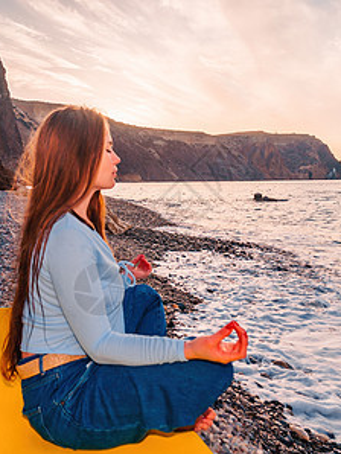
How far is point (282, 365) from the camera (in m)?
4.293
